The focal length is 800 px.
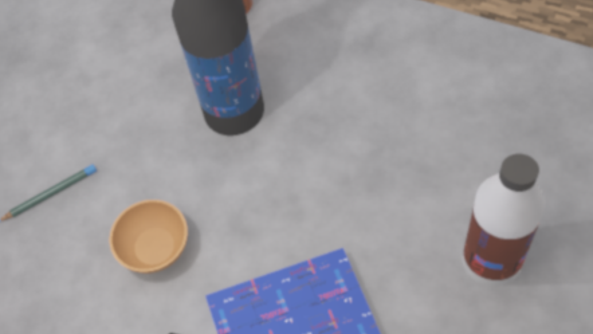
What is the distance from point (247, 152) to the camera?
96.2 centimetres

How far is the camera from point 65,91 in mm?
1035

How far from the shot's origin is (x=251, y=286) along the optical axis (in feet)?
2.813

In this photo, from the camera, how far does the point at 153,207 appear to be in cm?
90.6

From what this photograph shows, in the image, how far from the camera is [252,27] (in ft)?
3.479

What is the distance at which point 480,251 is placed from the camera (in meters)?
0.801

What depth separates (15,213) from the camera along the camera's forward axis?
36.84 inches
